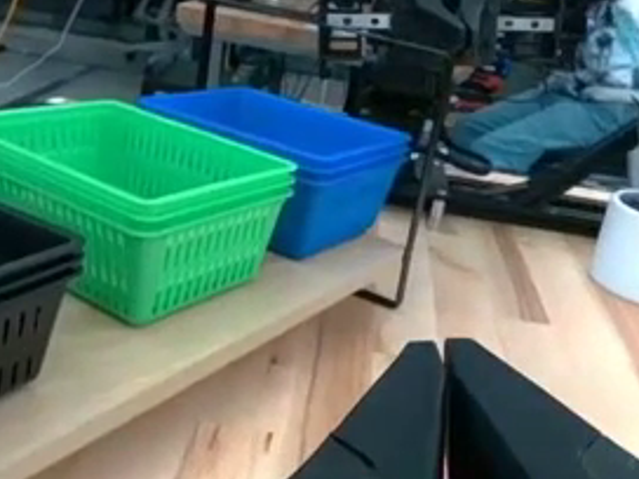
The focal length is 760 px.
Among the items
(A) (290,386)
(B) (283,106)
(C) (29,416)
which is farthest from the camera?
(B) (283,106)

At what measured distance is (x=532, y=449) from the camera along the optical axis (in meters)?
0.070

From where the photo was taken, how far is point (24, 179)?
1.236ft

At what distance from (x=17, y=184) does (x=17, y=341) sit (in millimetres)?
111

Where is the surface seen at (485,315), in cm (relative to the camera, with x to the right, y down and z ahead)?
(11.6, 5.3, 52.5)

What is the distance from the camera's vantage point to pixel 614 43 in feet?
1.997

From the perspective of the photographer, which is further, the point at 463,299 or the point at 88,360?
the point at 463,299

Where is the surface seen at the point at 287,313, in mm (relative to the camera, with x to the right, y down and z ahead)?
(-16, 40, 418)

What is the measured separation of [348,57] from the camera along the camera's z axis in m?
0.583

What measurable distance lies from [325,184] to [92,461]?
0.653 ft

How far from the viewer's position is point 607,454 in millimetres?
69

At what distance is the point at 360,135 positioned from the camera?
0.511 metres

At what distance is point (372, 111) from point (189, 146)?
22.6 centimetres

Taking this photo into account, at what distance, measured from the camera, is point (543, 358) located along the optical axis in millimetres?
475

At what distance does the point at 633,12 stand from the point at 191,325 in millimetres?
445

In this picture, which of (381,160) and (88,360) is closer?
(88,360)

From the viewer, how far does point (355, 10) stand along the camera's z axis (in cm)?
57.3

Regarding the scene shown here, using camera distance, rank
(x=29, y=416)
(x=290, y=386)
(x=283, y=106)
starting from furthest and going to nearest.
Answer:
(x=283, y=106), (x=290, y=386), (x=29, y=416)

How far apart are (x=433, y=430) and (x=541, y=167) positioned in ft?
2.404

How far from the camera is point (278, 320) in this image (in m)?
0.412

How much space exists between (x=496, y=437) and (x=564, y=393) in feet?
1.283

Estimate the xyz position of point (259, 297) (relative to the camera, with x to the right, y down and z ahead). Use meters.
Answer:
(-0.032, 0.032, 0.428)
